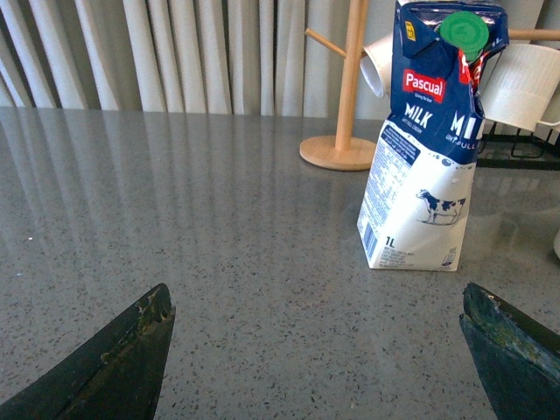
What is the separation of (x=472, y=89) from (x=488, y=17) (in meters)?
0.057

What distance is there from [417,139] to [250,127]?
0.461 metres

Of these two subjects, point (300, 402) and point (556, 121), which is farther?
point (556, 121)

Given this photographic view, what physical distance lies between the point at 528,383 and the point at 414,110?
22.1cm

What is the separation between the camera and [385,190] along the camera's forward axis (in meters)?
0.285

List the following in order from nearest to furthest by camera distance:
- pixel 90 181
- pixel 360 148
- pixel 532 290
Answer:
pixel 532 290
pixel 90 181
pixel 360 148

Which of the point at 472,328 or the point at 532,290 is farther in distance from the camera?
the point at 532,290

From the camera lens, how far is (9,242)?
0.307m

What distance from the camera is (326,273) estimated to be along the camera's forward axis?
28.8 centimetres

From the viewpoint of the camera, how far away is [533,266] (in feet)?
1.015

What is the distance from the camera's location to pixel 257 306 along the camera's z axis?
25.1 cm

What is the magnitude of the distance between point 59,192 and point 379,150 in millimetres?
354

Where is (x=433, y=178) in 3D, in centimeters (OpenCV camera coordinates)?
(10.3, -2.4, 23.4)

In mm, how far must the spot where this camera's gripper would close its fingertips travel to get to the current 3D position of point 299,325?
146

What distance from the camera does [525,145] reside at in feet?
1.958

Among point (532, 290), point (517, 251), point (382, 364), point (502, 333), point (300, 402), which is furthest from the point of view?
point (517, 251)

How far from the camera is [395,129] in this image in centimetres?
28.3

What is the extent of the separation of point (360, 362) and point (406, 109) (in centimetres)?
18.7

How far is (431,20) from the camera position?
8.75 inches

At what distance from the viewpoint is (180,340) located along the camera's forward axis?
0.221 meters

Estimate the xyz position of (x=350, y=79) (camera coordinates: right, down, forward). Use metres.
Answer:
(0.094, -0.181, 0.464)

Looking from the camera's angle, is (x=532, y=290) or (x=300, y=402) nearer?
(x=300, y=402)

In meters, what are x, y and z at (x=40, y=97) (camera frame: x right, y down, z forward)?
(-0.508, -0.250, 0.733)

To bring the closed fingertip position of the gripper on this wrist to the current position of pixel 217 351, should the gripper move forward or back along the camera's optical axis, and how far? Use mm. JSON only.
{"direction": "forward", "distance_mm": 113}

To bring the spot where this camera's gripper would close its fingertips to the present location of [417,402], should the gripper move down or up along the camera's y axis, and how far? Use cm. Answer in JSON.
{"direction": "down", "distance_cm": 8.2}

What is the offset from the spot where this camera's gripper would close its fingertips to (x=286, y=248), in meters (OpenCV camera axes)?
(-0.003, 0.009, 0.217)

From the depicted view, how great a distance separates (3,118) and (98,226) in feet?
1.658
